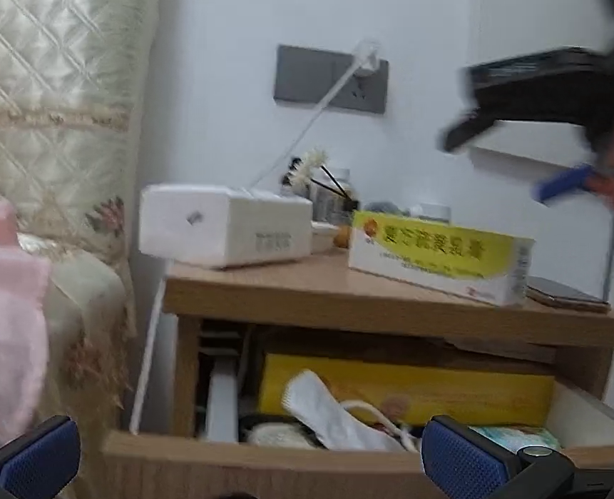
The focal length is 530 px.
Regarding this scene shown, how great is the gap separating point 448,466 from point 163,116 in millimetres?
709

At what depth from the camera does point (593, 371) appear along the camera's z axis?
1.362 ft

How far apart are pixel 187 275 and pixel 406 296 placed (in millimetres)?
148

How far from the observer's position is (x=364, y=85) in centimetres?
77.2

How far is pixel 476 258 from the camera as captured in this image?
1.245ft

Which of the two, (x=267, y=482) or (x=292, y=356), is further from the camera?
(x=292, y=356)

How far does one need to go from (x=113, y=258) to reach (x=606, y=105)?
57.2 cm

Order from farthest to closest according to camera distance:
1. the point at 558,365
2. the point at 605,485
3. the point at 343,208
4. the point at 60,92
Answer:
the point at 343,208 → the point at 60,92 → the point at 558,365 → the point at 605,485

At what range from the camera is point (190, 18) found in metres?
0.727

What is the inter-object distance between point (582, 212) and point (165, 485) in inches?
34.62

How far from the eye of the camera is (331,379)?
0.379 m

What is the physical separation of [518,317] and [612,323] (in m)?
0.097

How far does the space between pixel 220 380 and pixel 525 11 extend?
2.514 ft

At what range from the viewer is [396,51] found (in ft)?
2.544

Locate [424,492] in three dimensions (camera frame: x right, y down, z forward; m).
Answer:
(0.043, 0.085, 0.172)

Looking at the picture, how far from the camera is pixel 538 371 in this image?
0.439 m

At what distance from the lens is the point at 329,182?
2.409 feet

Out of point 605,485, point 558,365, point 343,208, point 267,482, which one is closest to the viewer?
point 605,485

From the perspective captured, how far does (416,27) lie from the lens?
77.5cm

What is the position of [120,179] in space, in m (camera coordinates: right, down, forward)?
(-0.234, -0.091, 0.640)

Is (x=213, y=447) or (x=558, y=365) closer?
(x=213, y=447)

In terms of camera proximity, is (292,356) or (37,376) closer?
(37,376)

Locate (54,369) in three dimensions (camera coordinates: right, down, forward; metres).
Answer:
(-0.189, 0.089, 0.361)
